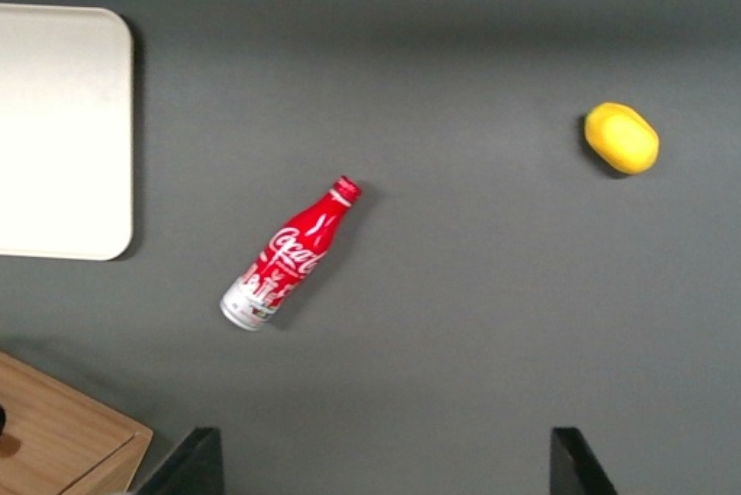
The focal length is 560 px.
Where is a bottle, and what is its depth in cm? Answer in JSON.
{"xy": [287, 256], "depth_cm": 56.8}
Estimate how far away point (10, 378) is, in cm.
61.8
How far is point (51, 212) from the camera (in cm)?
62.1
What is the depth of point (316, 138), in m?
0.607
